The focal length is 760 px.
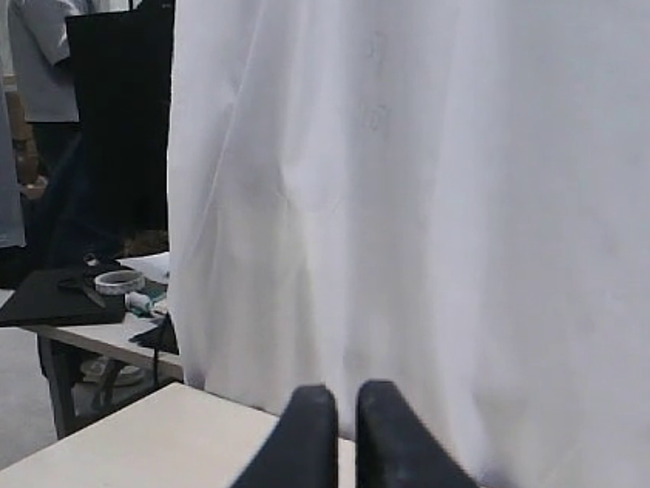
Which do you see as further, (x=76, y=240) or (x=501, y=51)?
(x=76, y=240)

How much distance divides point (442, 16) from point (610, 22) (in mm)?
147

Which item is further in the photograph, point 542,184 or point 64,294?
point 64,294

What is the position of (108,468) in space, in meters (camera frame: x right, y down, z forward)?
(-0.254, 0.264, 0.888)

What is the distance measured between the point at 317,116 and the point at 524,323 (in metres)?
0.300

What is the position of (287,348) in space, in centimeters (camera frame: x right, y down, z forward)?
(-4.5, 12.7, 92.3)

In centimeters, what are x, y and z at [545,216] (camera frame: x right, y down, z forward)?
(20.9, -2.5, 72.5)

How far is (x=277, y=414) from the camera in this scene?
1000 mm

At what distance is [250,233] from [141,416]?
0.313 meters

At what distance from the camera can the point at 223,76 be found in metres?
0.849

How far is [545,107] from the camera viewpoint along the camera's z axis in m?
0.692

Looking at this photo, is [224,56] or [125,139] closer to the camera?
[224,56]

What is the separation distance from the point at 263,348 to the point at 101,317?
419 millimetres

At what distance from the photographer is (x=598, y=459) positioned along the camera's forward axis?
0.777m

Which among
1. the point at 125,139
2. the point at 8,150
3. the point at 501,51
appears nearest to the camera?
the point at 501,51

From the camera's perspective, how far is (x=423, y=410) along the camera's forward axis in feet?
2.781

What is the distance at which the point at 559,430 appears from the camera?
79.1 centimetres

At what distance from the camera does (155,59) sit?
4.232 ft

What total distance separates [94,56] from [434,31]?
2.536 ft

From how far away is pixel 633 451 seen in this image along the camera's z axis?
2.473 feet

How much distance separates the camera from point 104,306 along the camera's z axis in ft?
4.169

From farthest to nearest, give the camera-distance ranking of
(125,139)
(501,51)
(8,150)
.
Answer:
(125,139), (8,150), (501,51)

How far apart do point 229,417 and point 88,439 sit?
0.179 meters
